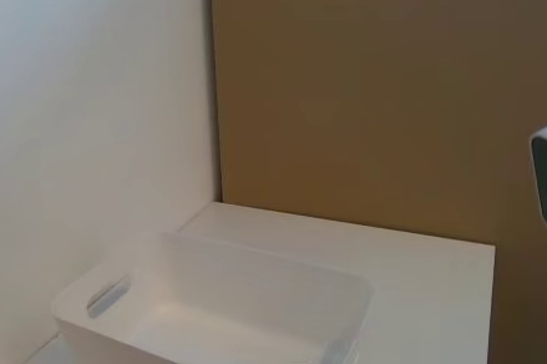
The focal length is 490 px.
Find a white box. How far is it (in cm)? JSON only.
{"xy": [173, 304], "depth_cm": 66.1}
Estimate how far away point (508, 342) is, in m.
0.805
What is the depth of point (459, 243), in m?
0.765
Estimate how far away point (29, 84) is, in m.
0.539
